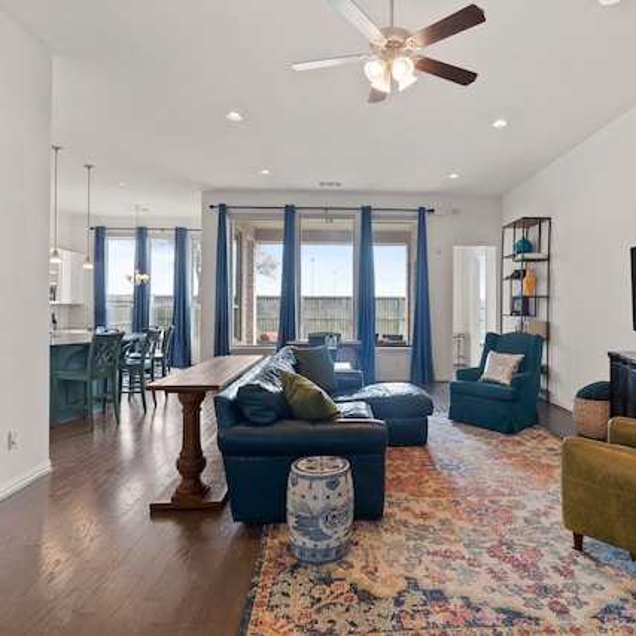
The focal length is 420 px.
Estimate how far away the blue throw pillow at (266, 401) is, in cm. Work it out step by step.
Opposite edges: (236, 403), (287, 403)
Real size: about 30.4 cm
Size in pixels = 287 - 236 = 51 px
Depth = focal length * real size / size in pixels = 420 * 30.4 / 51 = 250.4 cm
